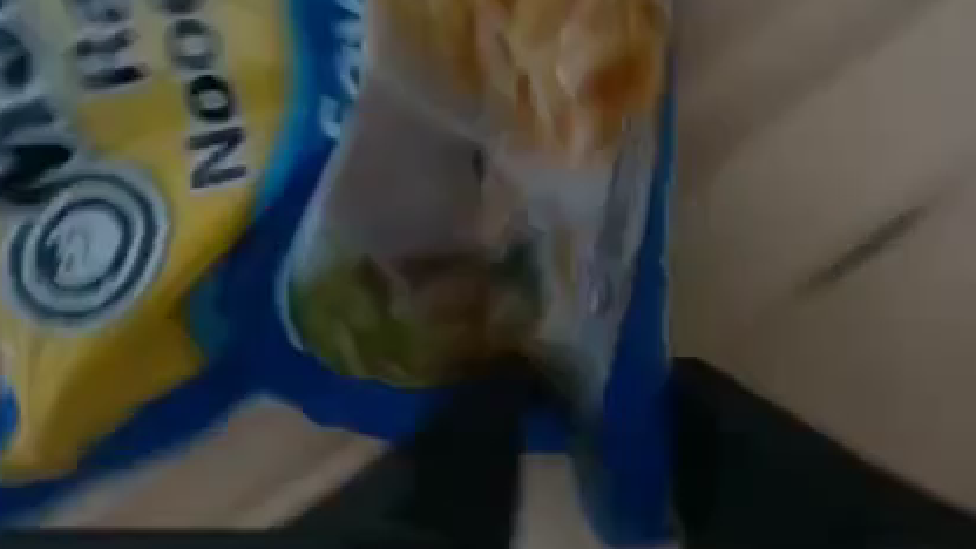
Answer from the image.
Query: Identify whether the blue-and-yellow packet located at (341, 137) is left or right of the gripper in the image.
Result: Left
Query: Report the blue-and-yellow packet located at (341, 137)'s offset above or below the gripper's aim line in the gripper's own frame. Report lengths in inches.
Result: 1.4in up
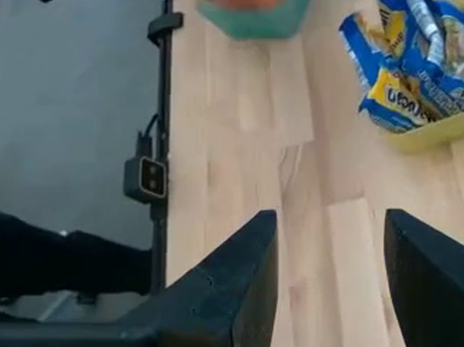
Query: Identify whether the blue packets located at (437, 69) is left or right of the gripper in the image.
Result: Right
